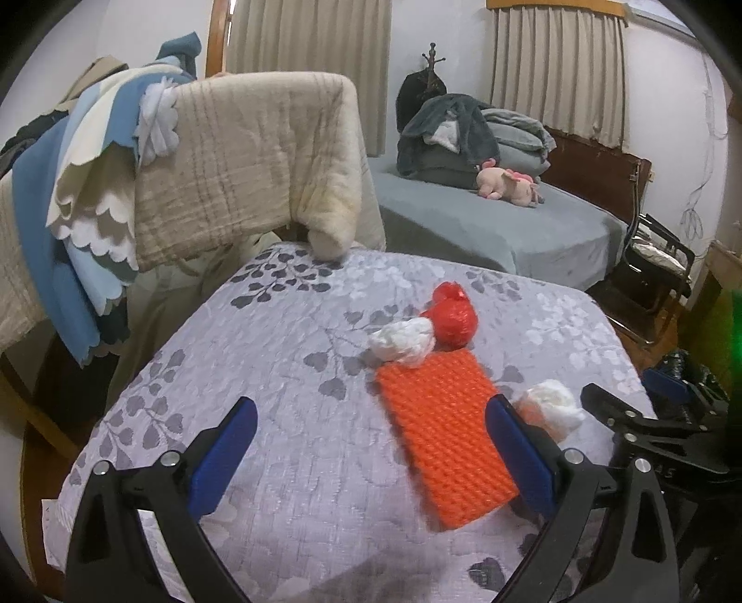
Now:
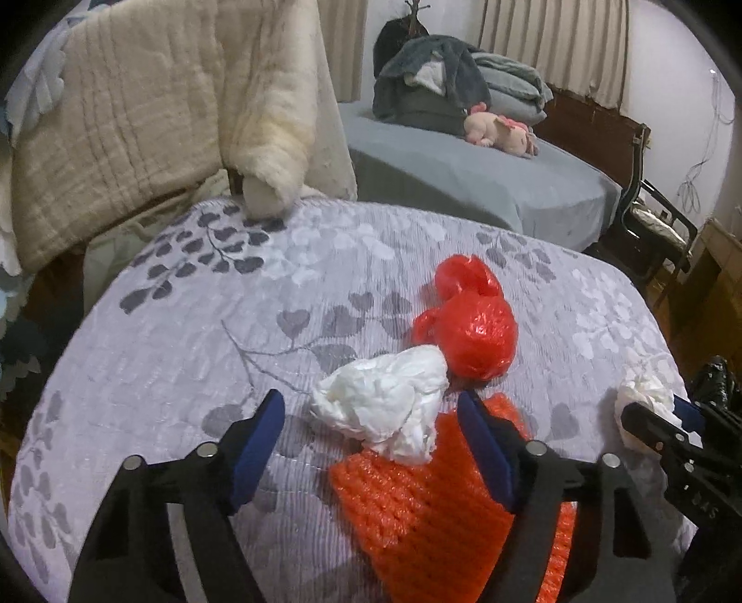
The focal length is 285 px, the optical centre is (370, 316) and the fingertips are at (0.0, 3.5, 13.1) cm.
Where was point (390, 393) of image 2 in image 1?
[406, 328]
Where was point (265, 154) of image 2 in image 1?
[331, 218]
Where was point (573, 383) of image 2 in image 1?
[522, 356]
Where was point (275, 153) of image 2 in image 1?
[337, 218]
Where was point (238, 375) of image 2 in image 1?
[323, 339]
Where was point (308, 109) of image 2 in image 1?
[356, 189]
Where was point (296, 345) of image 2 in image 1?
[355, 327]
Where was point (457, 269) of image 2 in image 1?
[445, 289]
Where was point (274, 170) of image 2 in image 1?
[337, 230]
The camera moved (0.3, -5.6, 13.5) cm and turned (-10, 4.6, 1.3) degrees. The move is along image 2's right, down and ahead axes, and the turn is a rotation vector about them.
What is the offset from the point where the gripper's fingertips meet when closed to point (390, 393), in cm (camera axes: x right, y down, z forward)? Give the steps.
Same point in image 1: (406, 328)
Lens distortion: small
Corrected for the turn = (406, 328) rotated by (10, -4.6, -1.3) degrees = (383, 278)
Disparity in y = 278 - 393 = -115 px
Pixels from centre = 278 - 316 = -38 px
Depth = (focal length · move down - pixels from centre · move ahead) / disparity = (285 · (-5.6) - (-38) · 13.5) / (-115) = (-1596 - (-513)) / (-115) = -1083 / (-115) = 9.4 cm
Right of the camera = (x - centre x) · depth / focal length = (390 - 370) · 9.4 / 285 = 0.7 cm
Down from the camera = (y - centre y) · depth / focal length = (393 - 316) · 9.4 / 285 = 2.5 cm
Offset = (right, down, depth) - fingertips = (0.7, 2.5, 9.4) - (0.0, 3.5, 13.1) = (0.7, -1.0, -3.7) cm
Would closing now pinch that exact spot? maybe
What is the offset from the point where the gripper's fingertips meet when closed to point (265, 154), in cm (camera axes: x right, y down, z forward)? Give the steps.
Same point in image 1: (331, 218)
Lens distortion: too large to triangulate
Depth by eye ≈ 20.3 cm
Right of the camera ≈ -9.0 cm
Down from the camera ≈ -13.9 cm
Offset = (right, down, depth) - fingertips = (-9.0, -13.9, 20.3) - (0.0, 3.5, 13.1) = (-9.0, -17.4, 7.2) cm
Would closing now pinch that exact spot? no
